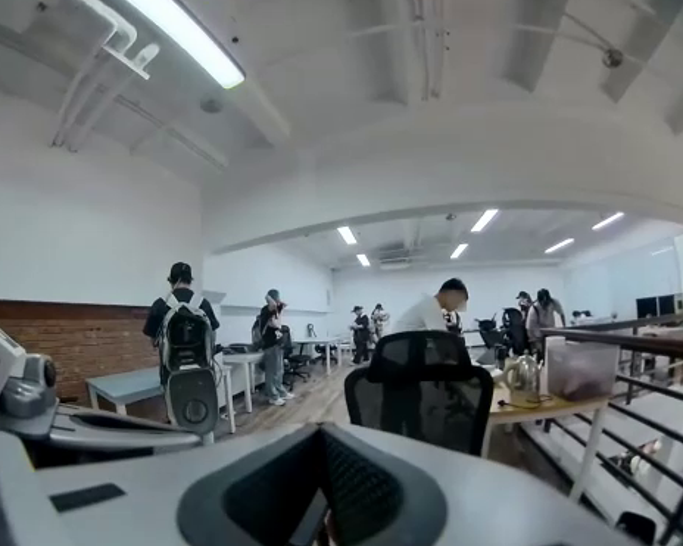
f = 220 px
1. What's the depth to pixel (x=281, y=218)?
227 cm
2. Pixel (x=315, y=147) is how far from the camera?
232 cm
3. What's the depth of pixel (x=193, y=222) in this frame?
249 cm
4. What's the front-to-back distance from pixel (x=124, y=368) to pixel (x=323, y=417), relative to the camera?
85 cm
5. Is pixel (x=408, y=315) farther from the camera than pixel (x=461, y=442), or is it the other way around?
pixel (x=408, y=315)
